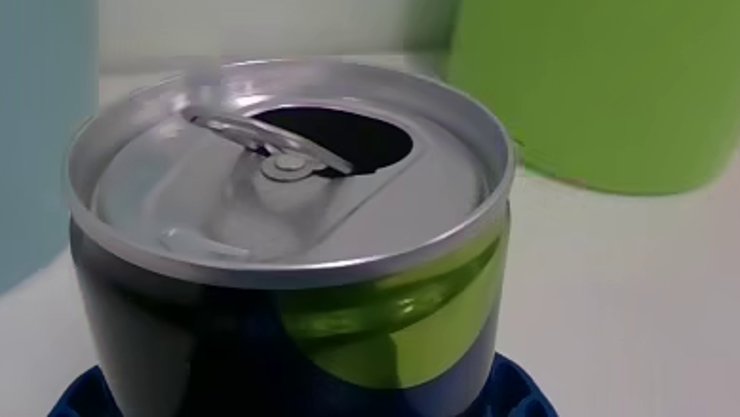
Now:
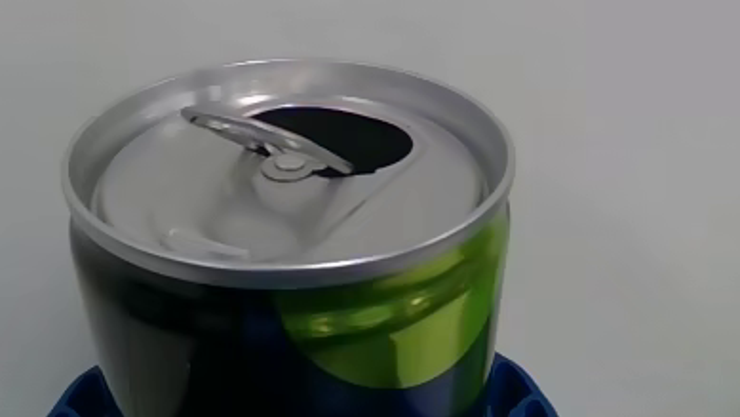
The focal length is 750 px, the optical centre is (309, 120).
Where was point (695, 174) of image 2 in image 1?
out of view
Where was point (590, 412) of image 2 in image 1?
out of view
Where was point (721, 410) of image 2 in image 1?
out of view
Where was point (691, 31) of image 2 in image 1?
out of view
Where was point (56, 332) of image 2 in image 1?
out of view
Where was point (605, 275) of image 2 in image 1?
out of view
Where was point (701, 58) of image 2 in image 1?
out of view
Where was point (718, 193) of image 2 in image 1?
out of view
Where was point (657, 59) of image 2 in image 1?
out of view
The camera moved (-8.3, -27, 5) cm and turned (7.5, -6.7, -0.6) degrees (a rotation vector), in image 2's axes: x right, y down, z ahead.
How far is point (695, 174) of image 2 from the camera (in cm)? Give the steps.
In image 1: out of view, so can't triangulate
Depth by eye ~ 22.1 cm
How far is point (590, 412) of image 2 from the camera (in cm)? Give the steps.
In image 1: out of view, so can't triangulate
Depth by eye ~ 26.3 cm
